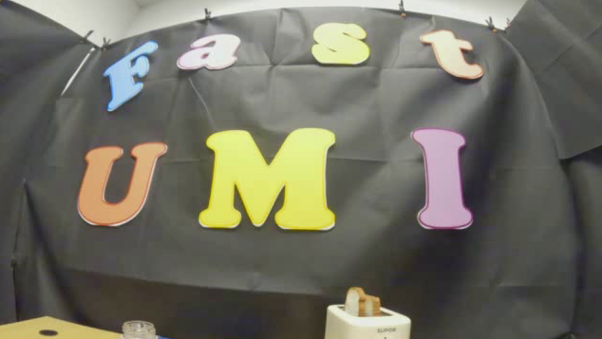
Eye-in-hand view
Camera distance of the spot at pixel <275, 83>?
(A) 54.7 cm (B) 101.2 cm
B
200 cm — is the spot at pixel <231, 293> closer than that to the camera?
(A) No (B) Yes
B
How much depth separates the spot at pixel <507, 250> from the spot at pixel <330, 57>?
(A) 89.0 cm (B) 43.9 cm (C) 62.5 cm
B
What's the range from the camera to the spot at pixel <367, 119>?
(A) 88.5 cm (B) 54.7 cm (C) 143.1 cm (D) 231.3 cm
A
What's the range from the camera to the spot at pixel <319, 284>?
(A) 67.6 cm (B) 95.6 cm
A
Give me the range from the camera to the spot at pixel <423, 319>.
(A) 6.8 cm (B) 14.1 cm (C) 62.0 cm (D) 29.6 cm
C
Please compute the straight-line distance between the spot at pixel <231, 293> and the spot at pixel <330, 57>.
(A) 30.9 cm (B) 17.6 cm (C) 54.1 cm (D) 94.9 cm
D
